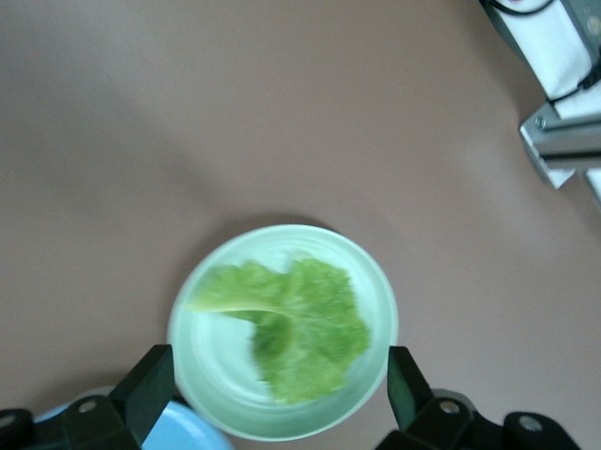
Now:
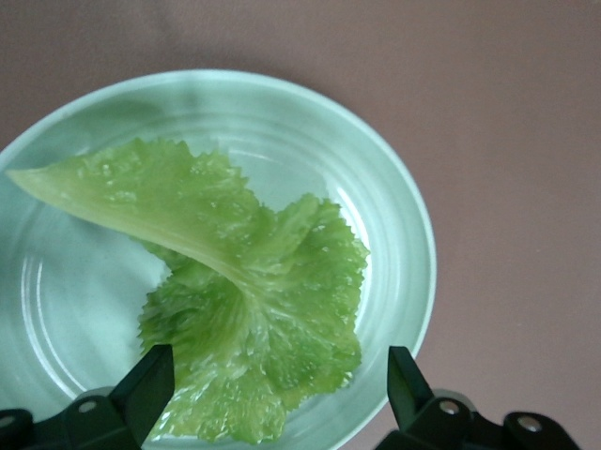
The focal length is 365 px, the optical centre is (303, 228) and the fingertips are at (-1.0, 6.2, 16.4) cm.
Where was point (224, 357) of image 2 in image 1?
[289, 351]
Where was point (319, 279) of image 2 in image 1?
[324, 296]
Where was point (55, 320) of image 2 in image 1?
[209, 358]
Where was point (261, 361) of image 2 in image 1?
[314, 346]
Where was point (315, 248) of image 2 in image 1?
[314, 282]
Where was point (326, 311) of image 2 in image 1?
[336, 310]
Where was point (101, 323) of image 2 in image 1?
[228, 355]
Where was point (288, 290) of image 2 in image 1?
[309, 307]
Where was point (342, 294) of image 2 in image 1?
[342, 298]
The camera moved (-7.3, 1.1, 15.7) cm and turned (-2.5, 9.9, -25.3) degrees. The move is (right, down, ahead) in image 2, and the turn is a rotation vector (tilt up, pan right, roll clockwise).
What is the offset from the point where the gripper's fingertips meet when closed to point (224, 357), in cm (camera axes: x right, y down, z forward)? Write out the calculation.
Match in image 1: (289, 351)
Lens distortion: small
Without the rotation = (289, 351) rotated by (2.5, -9.9, 25.3) degrees = (178, 306)
Disparity in y = 306 − 357 = -51 px
Pixels from centre = 306 − 228 = 78 px
Depth = (focal length × move down − pixels from centre × move ahead) / disparity = (365 × 1.1 − 78 × 15.7) / (-51) = (401.5 − 1224.6) / (-51) = -823.1 / (-51) = 16.1 cm
Right of the camera = (x − centre x) × depth / focal length = (224 − 303) × 16.1 / 365 = -3.5 cm
Down from the camera = (y − centre y) × depth / focal length = (357 − 228) × 16.1 / 365 = 5.7 cm
From the fingertips = (right, down, depth) − fingertips = (-3.5, 5.7, 16.1) − (-1.0, 6.2, 16.4) = (-2.5, -0.5, -0.3) cm
Between the fingers? maybe
